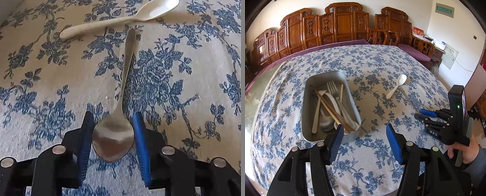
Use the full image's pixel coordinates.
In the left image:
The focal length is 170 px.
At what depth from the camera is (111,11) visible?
20.3 centimetres

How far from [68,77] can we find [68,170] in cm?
9.7

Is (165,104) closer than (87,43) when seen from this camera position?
Yes

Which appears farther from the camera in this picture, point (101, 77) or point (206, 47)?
point (206, 47)

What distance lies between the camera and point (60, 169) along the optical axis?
0.239 feet

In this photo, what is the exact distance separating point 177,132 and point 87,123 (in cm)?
7.0

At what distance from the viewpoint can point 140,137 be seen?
99 mm

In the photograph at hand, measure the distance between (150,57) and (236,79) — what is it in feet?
0.33

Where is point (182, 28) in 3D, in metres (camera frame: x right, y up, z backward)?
(0.078, 0.085, -0.193)

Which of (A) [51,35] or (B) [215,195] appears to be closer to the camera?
(B) [215,195]

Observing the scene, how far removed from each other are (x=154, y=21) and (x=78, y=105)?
0.14 metres

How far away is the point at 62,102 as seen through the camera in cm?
14.0

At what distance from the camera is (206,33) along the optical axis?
7.58 inches

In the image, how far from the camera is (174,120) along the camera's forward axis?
136 millimetres

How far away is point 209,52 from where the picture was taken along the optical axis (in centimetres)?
17.5

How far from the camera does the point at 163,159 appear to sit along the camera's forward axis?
7.9cm

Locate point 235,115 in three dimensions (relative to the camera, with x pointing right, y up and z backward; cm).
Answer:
(10.9, -2.0, -13.8)
